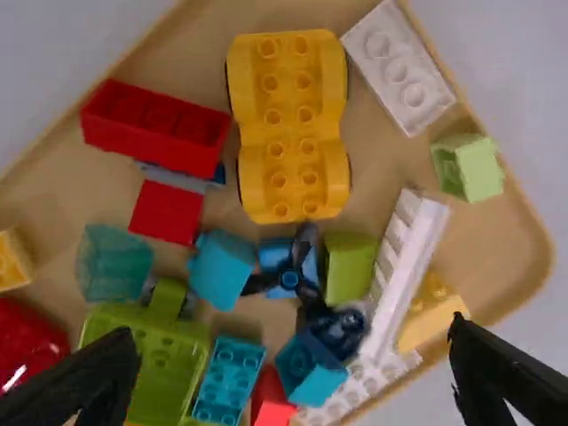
From the wrist camera view, is the toy tray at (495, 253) on the gripper's left side?
no

How far away is the small yellow block at (16, 270) from the hand's fingertips?
18.5 cm

How far away along the pointing direction is the toy tray from the gripper fingertips?
12.3 cm

